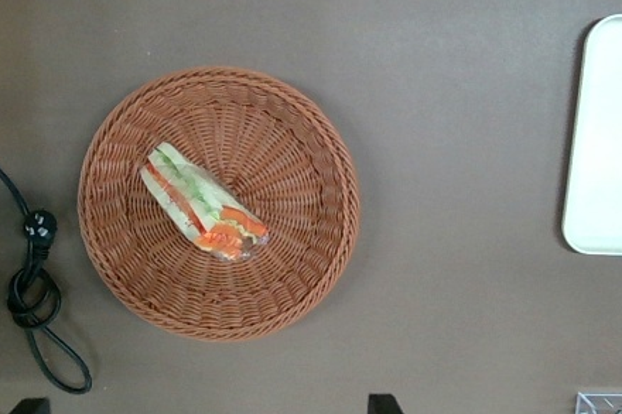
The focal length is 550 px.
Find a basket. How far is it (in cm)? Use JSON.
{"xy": [238, 122], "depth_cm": 60.3}
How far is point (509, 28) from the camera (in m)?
0.601
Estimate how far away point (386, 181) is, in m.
0.624
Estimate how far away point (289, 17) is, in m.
0.602
